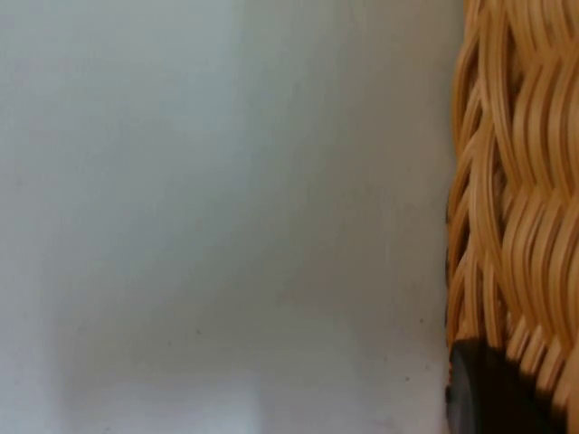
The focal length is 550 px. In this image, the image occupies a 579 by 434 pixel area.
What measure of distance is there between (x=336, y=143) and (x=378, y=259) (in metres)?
0.03

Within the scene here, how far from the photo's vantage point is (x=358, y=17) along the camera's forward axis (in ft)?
0.39

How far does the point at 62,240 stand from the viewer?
10.0 cm

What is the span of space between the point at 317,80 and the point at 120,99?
0.134 feet

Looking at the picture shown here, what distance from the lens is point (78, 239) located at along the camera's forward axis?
0.10m

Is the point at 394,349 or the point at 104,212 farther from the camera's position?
the point at 394,349

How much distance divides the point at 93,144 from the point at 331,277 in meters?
0.06

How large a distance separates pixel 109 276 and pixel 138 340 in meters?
0.01

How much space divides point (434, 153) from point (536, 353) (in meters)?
0.05

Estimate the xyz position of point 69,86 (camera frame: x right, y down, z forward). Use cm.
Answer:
(-3.8, -2.4, 9.6)

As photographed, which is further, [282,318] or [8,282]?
[282,318]

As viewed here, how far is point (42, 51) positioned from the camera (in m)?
0.09

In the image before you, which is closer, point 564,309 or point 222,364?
point 564,309

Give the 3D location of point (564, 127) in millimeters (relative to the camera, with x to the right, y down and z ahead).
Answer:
(43, -16, 89)

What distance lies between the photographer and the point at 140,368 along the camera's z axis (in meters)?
0.11

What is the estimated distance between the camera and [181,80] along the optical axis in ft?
0.34

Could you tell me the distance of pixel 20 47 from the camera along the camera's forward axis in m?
0.09

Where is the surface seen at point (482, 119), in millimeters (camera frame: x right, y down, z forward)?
(37, -21, 110)

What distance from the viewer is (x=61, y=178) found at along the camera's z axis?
9.8 centimetres

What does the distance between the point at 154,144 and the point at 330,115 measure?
0.126 ft

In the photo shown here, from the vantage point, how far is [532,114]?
0.09 meters
